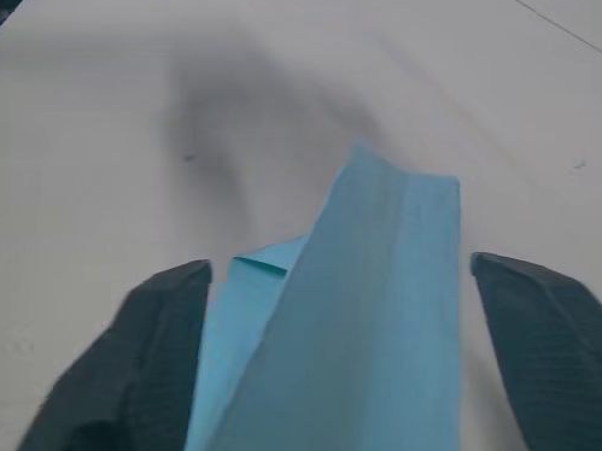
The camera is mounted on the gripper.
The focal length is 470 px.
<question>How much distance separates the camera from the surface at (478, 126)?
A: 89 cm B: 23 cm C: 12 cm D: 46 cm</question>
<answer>B</answer>
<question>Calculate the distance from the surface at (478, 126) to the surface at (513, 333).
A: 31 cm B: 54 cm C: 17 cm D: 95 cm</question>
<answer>C</answer>
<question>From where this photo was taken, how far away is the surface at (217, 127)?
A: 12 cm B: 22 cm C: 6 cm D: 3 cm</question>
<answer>B</answer>
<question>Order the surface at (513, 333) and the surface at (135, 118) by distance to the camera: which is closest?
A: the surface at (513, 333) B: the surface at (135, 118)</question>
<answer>A</answer>
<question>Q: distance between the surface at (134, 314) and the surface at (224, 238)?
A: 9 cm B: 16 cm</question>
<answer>A</answer>
